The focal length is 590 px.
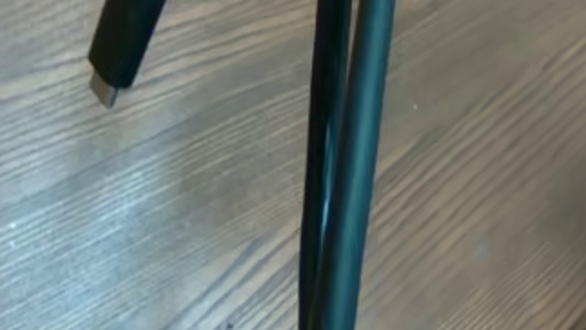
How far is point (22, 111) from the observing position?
0.364m

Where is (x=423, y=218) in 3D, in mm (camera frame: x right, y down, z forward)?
(94, 39, 419)

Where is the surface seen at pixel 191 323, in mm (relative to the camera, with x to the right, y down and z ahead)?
(-60, 95, 349)

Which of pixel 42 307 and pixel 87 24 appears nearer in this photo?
pixel 42 307

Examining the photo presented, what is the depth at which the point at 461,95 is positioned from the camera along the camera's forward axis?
466 millimetres

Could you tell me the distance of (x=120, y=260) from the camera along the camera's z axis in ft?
1.149

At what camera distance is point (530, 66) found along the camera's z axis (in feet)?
1.633

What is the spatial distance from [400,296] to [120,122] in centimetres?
21.5

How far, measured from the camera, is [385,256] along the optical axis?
1.312ft

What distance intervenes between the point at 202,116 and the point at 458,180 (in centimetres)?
19.3

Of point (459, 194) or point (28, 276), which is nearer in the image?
point (28, 276)

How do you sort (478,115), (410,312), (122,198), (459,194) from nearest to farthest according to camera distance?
(122,198), (410,312), (459,194), (478,115)

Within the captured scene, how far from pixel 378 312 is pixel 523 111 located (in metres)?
0.216

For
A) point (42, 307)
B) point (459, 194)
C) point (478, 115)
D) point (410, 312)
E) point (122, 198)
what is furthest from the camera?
point (478, 115)

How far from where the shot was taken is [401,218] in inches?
16.29

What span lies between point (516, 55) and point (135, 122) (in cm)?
31.8

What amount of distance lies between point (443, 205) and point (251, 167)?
14.4cm

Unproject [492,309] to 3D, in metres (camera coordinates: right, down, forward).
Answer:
(0.144, 0.104, 0.410)

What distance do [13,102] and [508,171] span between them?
35.1cm

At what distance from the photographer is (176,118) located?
390 millimetres

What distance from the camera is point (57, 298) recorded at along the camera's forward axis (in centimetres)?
33.4

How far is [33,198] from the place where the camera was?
1.143ft
